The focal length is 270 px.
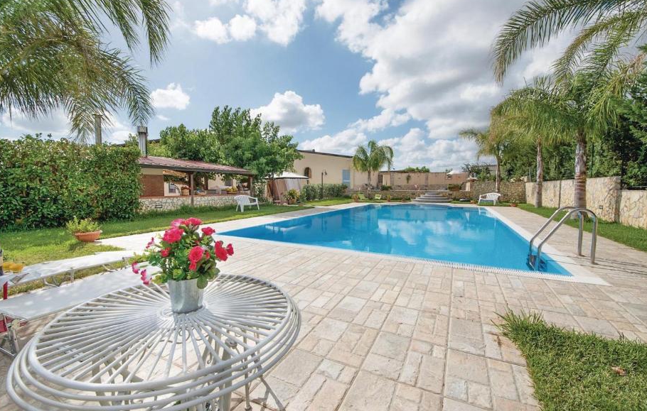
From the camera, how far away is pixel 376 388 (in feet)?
6.55

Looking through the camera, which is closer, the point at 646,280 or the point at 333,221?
the point at 646,280

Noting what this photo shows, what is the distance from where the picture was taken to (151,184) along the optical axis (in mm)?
14421

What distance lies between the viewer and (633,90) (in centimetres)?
724

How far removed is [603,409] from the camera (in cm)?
175

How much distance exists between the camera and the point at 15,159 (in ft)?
25.1

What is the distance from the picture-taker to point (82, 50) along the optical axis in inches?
166

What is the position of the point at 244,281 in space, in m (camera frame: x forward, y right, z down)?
(2.16, -0.62, 0.59)

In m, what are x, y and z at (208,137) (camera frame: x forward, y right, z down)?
(20.58, -8.71, -5.18)

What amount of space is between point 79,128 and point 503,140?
1901 centimetres

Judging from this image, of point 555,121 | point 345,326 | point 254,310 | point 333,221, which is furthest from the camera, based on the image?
point 333,221

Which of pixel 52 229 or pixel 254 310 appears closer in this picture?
pixel 254 310

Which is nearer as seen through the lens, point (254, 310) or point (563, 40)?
point (254, 310)

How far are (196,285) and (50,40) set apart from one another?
5.03 m

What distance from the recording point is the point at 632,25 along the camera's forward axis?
4.79 m

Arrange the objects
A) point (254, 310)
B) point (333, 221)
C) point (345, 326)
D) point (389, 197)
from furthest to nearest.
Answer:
point (389, 197) > point (333, 221) > point (345, 326) > point (254, 310)

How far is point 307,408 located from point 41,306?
257cm

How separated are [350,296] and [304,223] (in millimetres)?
8106

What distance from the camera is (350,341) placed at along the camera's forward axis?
2558 mm

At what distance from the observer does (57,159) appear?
8472mm

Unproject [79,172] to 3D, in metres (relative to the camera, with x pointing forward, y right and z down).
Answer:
(8.99, -8.05, -1.11)

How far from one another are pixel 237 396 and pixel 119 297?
106cm

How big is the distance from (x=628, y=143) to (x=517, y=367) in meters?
10.6
